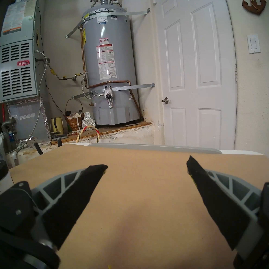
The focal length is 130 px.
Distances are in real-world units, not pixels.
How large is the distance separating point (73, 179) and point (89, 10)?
6.521ft

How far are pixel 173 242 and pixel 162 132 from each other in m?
1.473

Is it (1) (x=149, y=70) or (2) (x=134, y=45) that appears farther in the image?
(2) (x=134, y=45)

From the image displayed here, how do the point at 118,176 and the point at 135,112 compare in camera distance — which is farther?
the point at 135,112

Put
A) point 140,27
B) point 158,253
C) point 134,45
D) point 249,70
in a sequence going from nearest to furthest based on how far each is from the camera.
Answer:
1. point 158,253
2. point 249,70
3. point 140,27
4. point 134,45

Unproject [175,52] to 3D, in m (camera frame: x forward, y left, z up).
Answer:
(1.136, -0.372, 0.766)

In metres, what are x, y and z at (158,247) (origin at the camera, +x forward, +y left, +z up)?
(0.120, -0.023, -0.117)

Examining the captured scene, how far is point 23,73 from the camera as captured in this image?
98.2 centimetres

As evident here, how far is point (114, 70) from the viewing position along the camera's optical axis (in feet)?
4.758

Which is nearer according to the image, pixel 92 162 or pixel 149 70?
pixel 92 162

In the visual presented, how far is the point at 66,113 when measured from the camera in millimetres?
1588

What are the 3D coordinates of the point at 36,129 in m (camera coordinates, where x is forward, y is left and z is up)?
(1.236, 0.966, 0.045)

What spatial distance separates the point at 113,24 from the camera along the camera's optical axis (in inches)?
52.94

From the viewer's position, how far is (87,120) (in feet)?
5.247

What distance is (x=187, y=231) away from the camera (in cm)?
13.2

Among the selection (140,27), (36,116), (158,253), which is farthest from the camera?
(140,27)

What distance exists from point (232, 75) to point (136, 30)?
4.563ft

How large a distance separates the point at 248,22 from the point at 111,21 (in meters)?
1.382

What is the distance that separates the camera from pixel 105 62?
55.82 inches

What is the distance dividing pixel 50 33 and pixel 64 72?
23.86 inches

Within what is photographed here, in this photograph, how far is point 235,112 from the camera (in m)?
0.769

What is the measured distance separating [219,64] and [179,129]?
692 millimetres

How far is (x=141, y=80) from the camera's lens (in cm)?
167.9
